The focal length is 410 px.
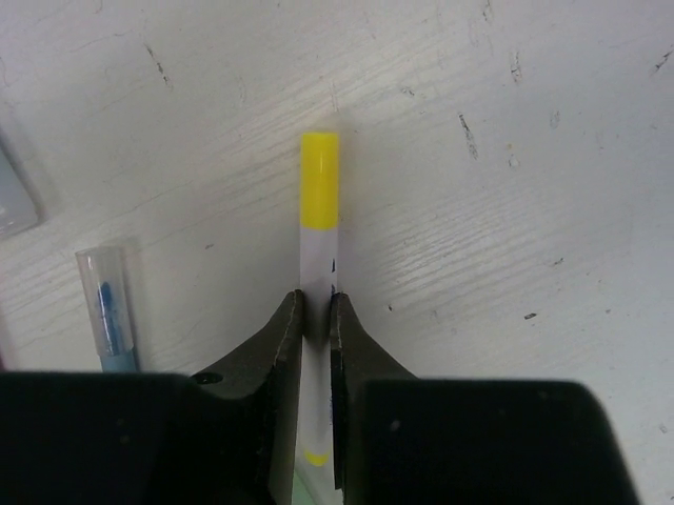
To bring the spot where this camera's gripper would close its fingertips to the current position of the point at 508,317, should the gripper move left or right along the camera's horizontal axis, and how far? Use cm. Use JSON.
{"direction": "right", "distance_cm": 6.9}

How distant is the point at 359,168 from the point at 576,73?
0.076 m

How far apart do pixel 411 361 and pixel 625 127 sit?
10.8 cm

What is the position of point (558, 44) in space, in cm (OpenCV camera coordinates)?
(7.0, -6.8, 12.9)

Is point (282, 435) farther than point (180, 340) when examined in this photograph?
No

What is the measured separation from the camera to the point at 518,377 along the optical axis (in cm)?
15.7

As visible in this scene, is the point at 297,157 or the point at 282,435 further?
the point at 297,157

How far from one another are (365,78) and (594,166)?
0.082 metres

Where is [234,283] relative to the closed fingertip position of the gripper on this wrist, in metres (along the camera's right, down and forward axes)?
(-0.031, -0.008, 0.001)

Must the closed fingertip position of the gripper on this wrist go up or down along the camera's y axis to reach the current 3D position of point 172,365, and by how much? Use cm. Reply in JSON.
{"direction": "down", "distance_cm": 2.5}

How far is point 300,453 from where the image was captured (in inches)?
6.57

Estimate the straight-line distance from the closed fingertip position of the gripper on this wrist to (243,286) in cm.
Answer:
2.9

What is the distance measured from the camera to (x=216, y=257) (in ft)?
0.487

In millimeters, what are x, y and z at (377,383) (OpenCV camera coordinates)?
(3, 10, 34)

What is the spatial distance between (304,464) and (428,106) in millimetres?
145

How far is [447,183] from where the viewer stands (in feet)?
0.460

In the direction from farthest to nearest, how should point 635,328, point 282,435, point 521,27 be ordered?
point 635,328 → point 521,27 → point 282,435

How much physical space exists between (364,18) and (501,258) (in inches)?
3.62

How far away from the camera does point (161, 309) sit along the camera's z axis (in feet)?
0.505

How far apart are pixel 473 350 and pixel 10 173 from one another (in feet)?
0.578

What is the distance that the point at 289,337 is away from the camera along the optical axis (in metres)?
0.102

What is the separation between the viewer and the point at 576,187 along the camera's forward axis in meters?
0.140

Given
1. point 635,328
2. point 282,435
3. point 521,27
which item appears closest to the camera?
point 282,435

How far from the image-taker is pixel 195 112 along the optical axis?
13.6 cm

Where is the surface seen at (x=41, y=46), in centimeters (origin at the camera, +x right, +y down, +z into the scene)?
(-9.6, -6.9, 13.3)

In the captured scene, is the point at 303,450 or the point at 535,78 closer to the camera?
the point at 535,78

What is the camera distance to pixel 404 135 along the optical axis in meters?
0.137
